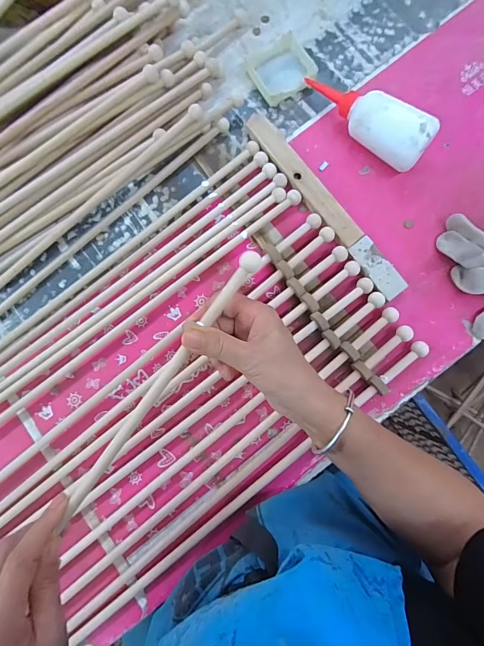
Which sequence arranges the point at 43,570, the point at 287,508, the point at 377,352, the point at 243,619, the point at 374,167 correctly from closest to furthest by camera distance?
the point at 243,619 < the point at 43,570 < the point at 287,508 < the point at 377,352 < the point at 374,167

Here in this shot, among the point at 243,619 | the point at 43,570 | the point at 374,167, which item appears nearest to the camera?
the point at 243,619

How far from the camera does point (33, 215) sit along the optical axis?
16.81 inches

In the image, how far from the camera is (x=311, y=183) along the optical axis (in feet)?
1.407

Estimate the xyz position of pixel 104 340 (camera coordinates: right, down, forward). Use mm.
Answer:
(-175, 22, 429)

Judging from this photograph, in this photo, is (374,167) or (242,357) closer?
(242,357)

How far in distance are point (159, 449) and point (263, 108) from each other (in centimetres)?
46.5

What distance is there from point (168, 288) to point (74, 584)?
0.352 m

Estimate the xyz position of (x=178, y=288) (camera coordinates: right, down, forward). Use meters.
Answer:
(-0.082, -0.045, 0.435)

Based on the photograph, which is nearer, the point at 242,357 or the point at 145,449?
the point at 242,357

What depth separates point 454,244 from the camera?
1.356 feet

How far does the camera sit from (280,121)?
18.06 inches

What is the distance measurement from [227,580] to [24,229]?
18.09 inches

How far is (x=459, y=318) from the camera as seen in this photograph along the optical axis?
1.367ft

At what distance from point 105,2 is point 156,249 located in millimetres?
308

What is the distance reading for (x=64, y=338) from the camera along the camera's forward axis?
428 mm

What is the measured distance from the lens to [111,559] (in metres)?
0.391

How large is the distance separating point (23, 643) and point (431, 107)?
686 millimetres

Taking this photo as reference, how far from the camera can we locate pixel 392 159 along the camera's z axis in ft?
1.358

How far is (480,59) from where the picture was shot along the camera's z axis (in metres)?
0.459

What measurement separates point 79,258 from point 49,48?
0.840ft

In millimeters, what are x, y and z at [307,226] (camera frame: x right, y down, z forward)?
(81, -119, 420)
